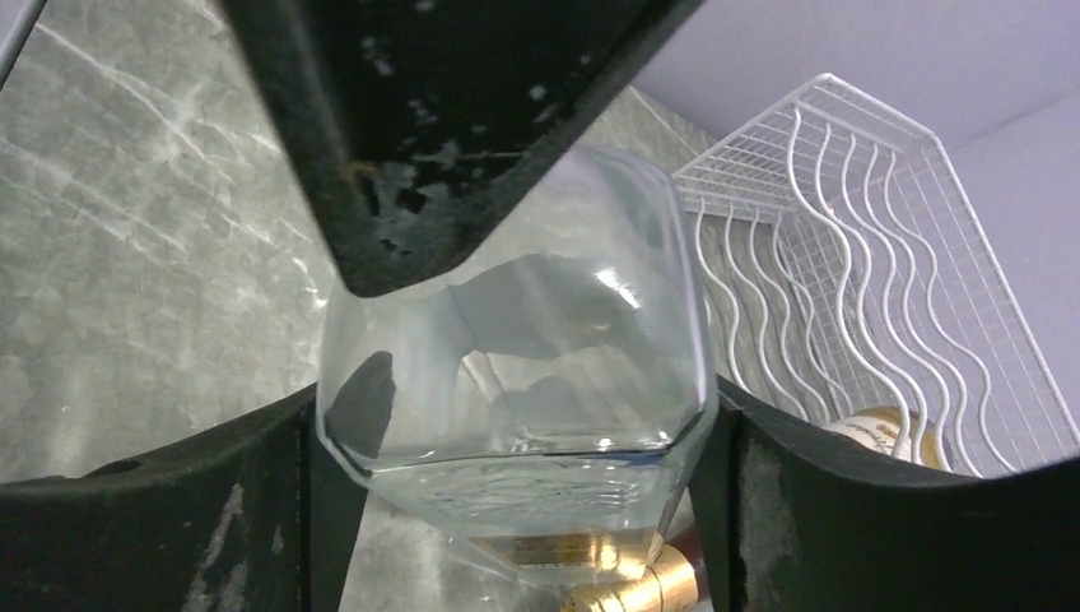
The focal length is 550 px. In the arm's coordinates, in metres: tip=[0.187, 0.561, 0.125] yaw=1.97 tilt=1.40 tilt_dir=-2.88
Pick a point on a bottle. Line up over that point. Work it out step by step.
Bottle: at (515, 407)
Where the gripper would land: (528, 372)
Offset right in the picture ≈ -0.030 m
Offset up in the picture ≈ -0.025 m
Picture right, in the arm's axes = (cos(yaw), sin(yaw)) = (cos(1.97), sin(1.97)) = (-0.389, 0.921)
Picture up, in the arm's axes = (-sin(yaw), cos(yaw)) = (-0.921, -0.389)
Move = offset right · picture right + offset up · picture up = -0.030 · (-0.389, 0.921) + (-0.025) · (-0.921, -0.389) = (0.035, -0.018) m
New position = tip + move = (0.187, 0.561) + (0.035, -0.018) = (0.222, 0.543) m
Distance to move = √(0.035² + (-0.018)²) = 0.039 m
Lined up already (within 0.02 m)? 0.039 ≥ 0.02, so no
